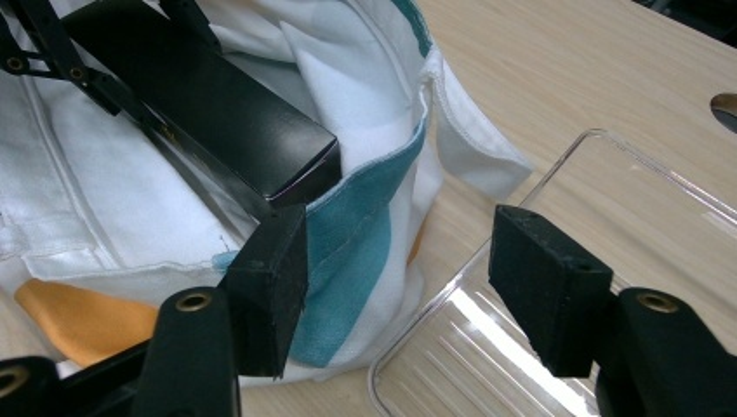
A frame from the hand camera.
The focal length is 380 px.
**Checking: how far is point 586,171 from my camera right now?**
10.2 in

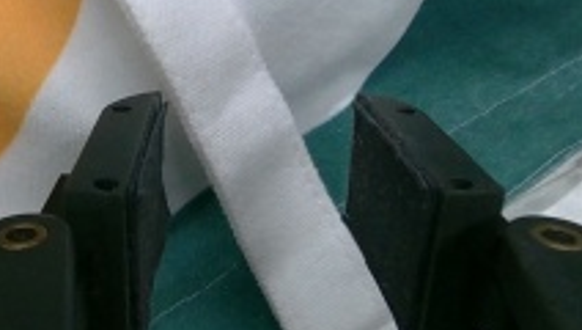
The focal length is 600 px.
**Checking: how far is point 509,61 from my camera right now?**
7.0 in

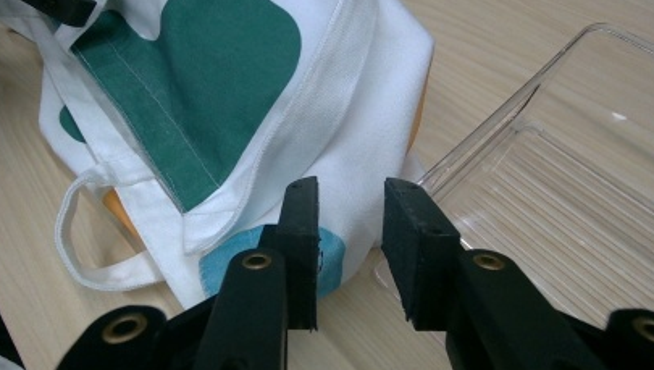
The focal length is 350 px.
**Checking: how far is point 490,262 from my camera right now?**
2.9 in

